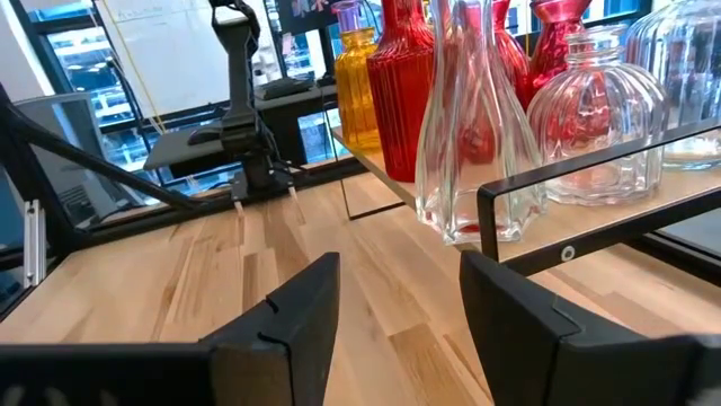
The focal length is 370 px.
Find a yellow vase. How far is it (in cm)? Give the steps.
Pixel: (362, 140)
Edge pixels: (354, 30), (359, 151)
Size in the image = sqrt((359 - 354)**2 + (151 - 30)**2) = 121 px
Real size ~ 11.2 cm
Depth = focal length * real size / size in the image = 370 * 11.2 / 121 = 34.2 cm
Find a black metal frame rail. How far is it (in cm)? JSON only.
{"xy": [624, 230], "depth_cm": 16.7}
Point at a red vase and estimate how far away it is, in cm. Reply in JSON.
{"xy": [401, 58], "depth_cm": 23.4}
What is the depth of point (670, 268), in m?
0.344
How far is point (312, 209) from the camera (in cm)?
64.9
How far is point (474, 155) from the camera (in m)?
0.169
